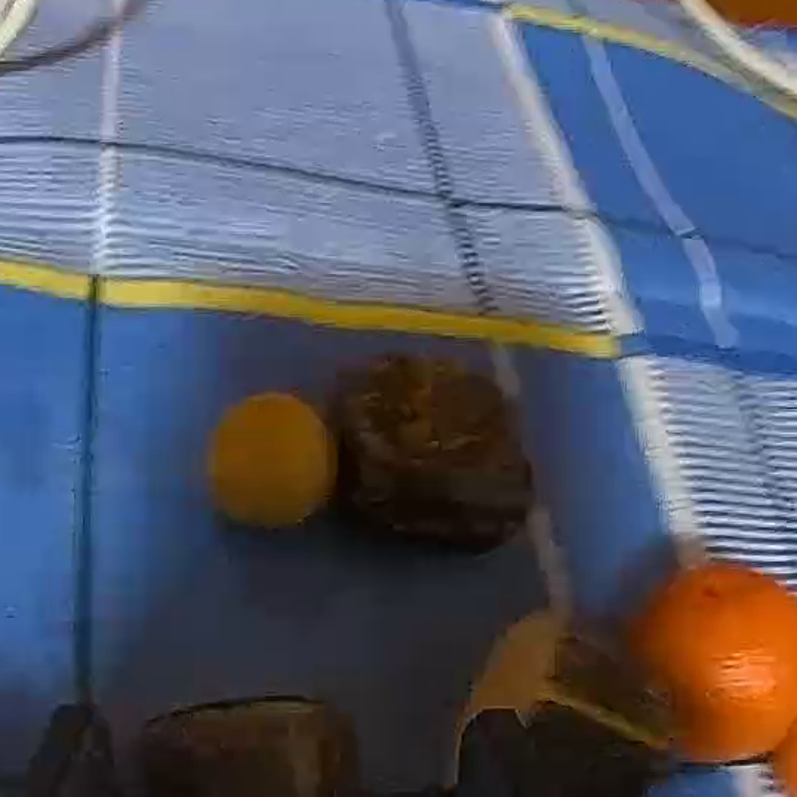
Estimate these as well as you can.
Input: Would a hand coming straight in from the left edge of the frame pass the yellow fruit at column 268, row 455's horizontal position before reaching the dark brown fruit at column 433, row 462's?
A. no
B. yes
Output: B
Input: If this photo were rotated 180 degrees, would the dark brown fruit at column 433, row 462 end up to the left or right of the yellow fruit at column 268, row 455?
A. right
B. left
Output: B
